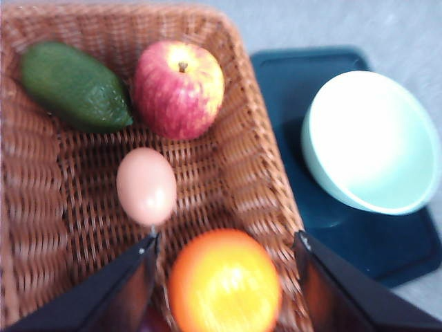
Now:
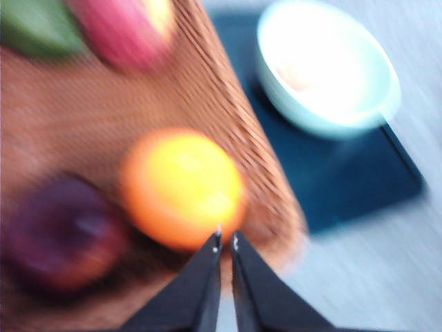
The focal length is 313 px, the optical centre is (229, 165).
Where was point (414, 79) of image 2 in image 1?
out of view
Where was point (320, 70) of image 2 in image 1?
[359, 125]
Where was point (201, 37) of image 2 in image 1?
[248, 115]
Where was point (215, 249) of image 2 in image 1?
on the gripper
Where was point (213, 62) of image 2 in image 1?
[258, 146]
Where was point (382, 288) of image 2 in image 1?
out of view
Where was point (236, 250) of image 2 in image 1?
on the gripper
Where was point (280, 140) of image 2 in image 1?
[310, 204]
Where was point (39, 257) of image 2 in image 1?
out of view
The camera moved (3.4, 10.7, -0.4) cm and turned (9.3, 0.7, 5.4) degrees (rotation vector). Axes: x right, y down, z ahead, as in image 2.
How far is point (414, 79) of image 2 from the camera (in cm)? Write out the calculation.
In image 1: out of view, so can't triangulate
Depth ~ 42.2 cm
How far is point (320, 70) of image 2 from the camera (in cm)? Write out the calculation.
In image 1: (359, 125)
Lens distortion: small
Corrected for the turn = (359, 125) rotated by (-9.3, -0.7, -5.4) degrees = (351, 164)
Disparity in y = 164 - 70 = 94 px
Pixels from centre = 164 - 165 = -1 px
Depth = (focal length * move down - pixels from centre * move ahead) / disparity = (313 * 10.7 - (-1) * (-0.4)) / 94 = (3349.1 - 0.4) / 94 = 3348.7 / 94 = 35.6 cm
